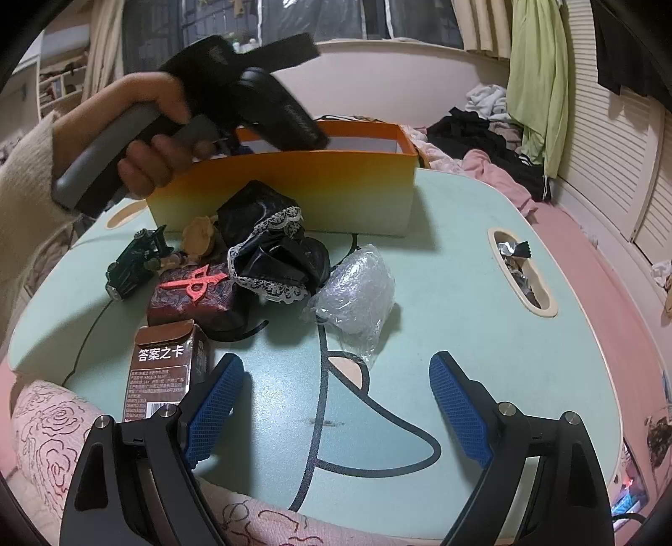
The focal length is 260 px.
Comparing the surface at <248, 247> with the surface at <546, 202>, the object at greater depth is the surface at <546, 202>.
Measured from the camera, the farther of the surface at <332, 363> and the surface at <343, 232> is the surface at <343, 232>.
The distance from the camera to the surface at <205, 164> is 15.9 centimeters.
For the surface at <420, 168> versus the surface at <502, 302>, closer to the camera is the surface at <502, 302>.
